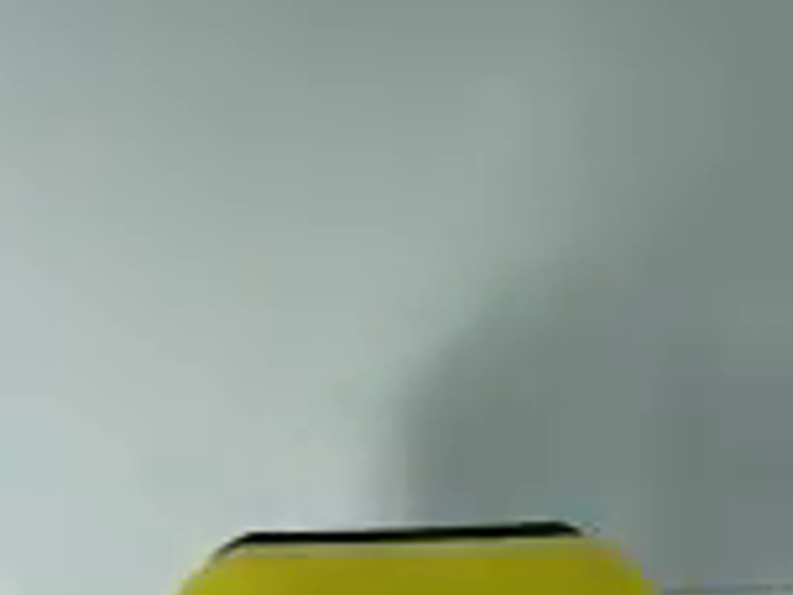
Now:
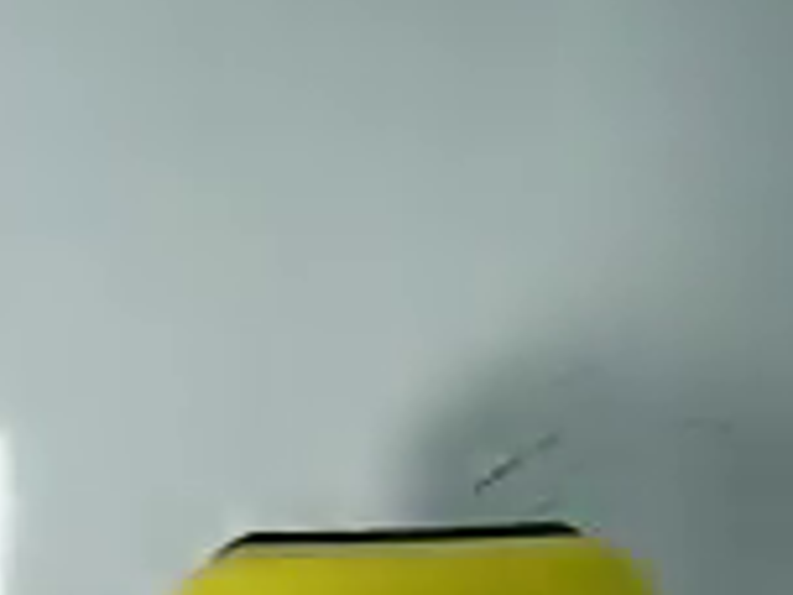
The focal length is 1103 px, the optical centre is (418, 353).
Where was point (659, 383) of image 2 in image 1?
out of view
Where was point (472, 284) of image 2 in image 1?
out of view
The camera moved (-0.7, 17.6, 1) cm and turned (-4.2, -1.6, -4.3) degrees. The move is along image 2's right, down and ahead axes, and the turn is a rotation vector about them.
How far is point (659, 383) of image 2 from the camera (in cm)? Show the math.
In image 1: out of view, so can't triangulate
Depth ≈ 17.6 cm
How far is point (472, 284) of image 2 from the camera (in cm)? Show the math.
In image 1: out of view, so can't triangulate
Depth ≈ 17.4 cm
